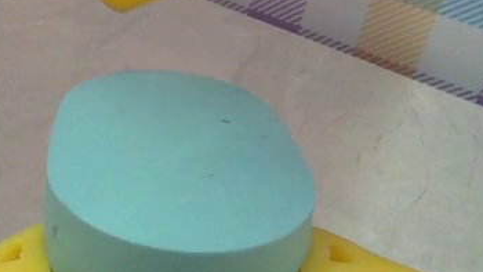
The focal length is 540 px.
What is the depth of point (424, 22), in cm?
73.6
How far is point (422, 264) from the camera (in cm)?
44.5
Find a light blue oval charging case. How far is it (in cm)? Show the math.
Position in the image: (182, 192)
Edges: (46, 217), (310, 229)
Apparent size = sqrt((310 - 46)^2 + (229 - 217)^2) = 264 px
Physical size ≈ 3.4 cm
Distance from the camera = focal length * physical size / apparent size = 540 * 3.4 / 264 = 7.0 cm
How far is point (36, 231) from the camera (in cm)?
8.3
